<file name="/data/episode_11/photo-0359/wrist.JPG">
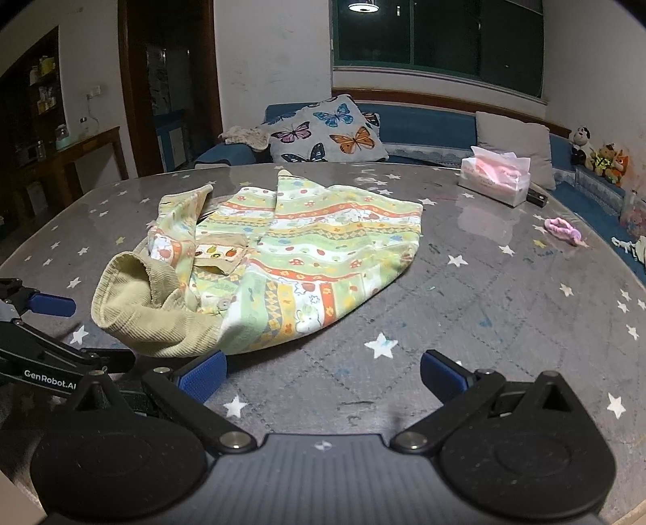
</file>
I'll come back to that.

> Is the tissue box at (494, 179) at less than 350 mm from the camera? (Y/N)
N
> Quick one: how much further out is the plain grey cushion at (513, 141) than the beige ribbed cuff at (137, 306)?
about 1378 mm
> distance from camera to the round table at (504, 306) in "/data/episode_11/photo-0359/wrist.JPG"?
about 257 mm
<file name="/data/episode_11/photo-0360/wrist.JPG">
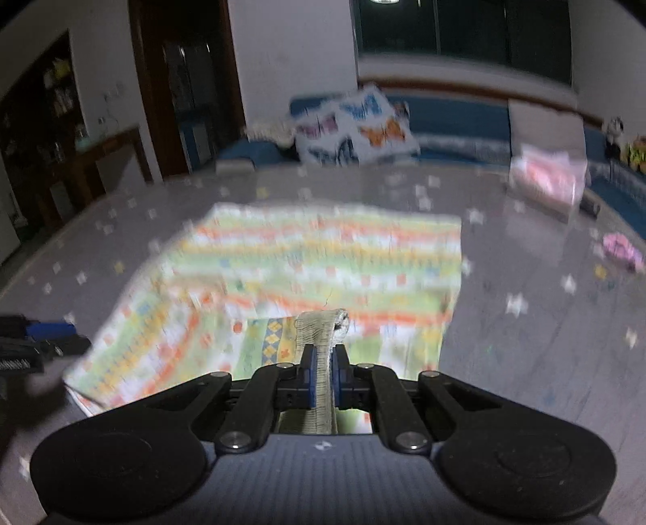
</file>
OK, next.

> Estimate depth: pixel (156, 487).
about 37 mm
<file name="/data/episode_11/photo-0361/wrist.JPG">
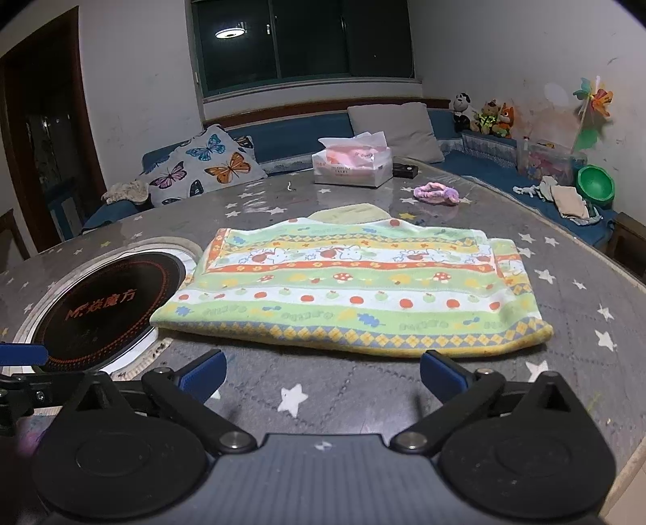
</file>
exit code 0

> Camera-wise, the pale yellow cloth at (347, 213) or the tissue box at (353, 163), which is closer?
the pale yellow cloth
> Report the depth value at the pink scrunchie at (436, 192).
about 399 mm
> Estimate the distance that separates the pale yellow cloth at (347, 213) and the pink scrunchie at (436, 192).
about 150 mm
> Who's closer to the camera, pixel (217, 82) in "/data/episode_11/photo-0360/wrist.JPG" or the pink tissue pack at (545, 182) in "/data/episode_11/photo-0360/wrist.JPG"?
the pink tissue pack at (545, 182) in "/data/episode_11/photo-0360/wrist.JPG"
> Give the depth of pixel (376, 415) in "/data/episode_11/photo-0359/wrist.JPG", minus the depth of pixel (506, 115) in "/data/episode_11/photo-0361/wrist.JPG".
-1446 mm
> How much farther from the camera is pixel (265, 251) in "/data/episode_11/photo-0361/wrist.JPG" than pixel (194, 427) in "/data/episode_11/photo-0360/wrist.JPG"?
227 mm
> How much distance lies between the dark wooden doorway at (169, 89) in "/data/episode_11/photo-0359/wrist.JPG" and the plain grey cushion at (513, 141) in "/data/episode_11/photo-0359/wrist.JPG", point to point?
about 3928 mm
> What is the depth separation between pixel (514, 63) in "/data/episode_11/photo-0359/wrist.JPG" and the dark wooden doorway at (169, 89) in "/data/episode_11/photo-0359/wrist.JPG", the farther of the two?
about 1147 mm
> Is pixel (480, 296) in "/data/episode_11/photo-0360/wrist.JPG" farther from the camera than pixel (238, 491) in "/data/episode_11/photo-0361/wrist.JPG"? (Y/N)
Y
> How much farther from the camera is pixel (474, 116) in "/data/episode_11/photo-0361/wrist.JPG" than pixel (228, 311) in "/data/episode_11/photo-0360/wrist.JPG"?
1625 mm
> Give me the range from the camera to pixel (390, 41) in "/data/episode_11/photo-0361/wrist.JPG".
about 2247 mm
